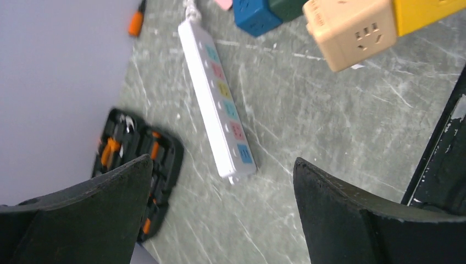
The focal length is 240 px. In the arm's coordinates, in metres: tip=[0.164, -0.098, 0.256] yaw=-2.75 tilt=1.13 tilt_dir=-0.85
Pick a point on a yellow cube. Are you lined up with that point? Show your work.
Yellow cube: pixel (426, 14)
Going straight down, the gripper lands at: (323, 164)
Gap right in the image ≈ 0.118 m
Gap up in the image ≈ 0.113 m
Image right, in the arm's axes = (cos(yaw), sin(yaw)) = (cos(-2.75), sin(-2.75)) = (-0.924, -0.382)
Image up, in the arm's axes = (-sin(yaw), cos(yaw)) = (0.382, -0.924)
Move = gap right * image right + gap up * image up = 0.118 * (-0.924, -0.382) + 0.113 * (0.382, -0.924) = (-0.066, -0.149) m
Goal = tip + move = (0.164, -0.098) + (-0.066, -0.149) = (0.098, -0.247) m
Distance to move = sqrt((-0.066)^2 + (-0.149)^2) = 0.163 m
Lined up (within 0.02 m)? 0.163 >= 0.02, so no
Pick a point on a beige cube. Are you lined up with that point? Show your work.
Beige cube: pixel (357, 30)
Going straight down, the gripper lands at: (323, 164)
Gap right in the image ≈ 0.072 m
Gap up in the image ≈ 0.107 m
Image right, in the arm's axes = (cos(yaw), sin(yaw)) = (cos(-2.75), sin(-2.75)) = (-0.924, -0.382)
Image up, in the arm's axes = (-sin(yaw), cos(yaw)) = (0.382, -0.924)
Move = gap right * image right + gap up * image up = 0.072 * (-0.924, -0.382) + 0.107 * (0.382, -0.924) = (-0.026, -0.126) m
Goal = tip + move = (0.164, -0.098) + (-0.026, -0.126) = (0.138, -0.224) m
Distance to move = sqrt((-0.026)^2 + (-0.126)^2) = 0.129 m
Lined up (within 0.02 m)? 0.129 >= 0.02, so no
